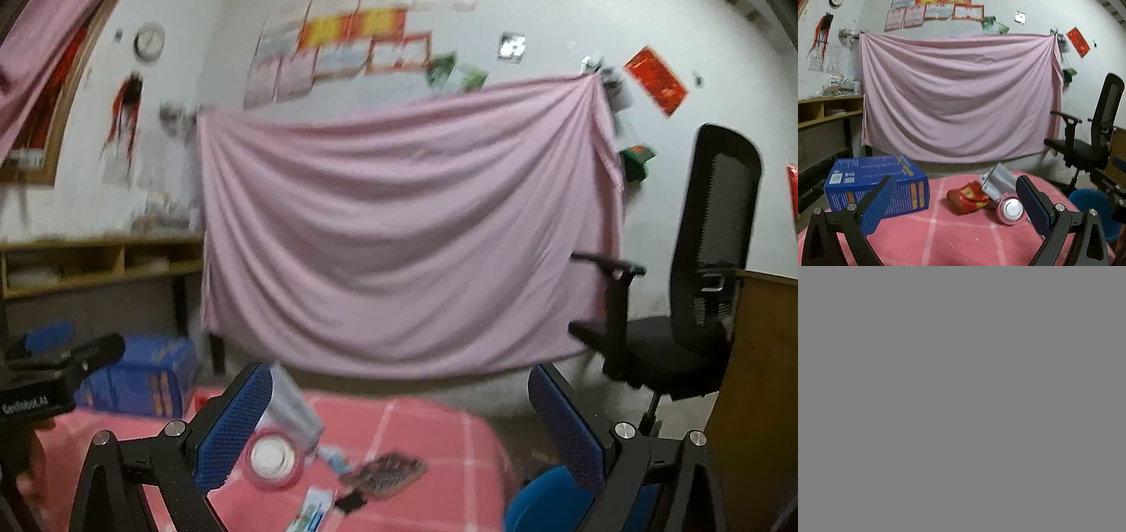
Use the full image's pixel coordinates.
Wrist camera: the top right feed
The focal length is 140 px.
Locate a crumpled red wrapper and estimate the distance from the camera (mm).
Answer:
[968, 197], 230 mm

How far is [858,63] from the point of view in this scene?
95.9 centimetres

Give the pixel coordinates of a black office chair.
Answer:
[1093, 128]

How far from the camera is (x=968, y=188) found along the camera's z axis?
25.8cm

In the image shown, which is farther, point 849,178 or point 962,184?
point 962,184

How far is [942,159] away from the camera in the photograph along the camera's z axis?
3.659 feet

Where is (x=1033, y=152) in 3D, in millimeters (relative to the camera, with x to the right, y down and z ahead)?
(641, 175, 1164)

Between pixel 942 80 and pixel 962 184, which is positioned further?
pixel 942 80

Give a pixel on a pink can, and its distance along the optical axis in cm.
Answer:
(1010, 209), 20.4 cm

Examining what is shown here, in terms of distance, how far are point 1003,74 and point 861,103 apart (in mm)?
1161

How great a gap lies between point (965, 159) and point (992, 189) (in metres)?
0.896

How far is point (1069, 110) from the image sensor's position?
42.72 inches

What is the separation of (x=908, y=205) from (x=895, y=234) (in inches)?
2.37

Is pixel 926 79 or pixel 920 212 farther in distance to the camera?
pixel 926 79

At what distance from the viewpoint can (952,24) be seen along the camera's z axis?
0.940 metres

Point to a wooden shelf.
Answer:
[814, 114]

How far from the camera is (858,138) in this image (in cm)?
112.9

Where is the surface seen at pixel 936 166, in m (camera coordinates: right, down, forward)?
(-0.219, 0.294, 1.206)

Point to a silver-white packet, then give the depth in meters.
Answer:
[997, 179], 0.247 meters

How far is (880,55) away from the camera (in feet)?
2.991

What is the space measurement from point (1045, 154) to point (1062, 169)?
33.3 cm

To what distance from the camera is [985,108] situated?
1067mm

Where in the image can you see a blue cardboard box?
(875,182)
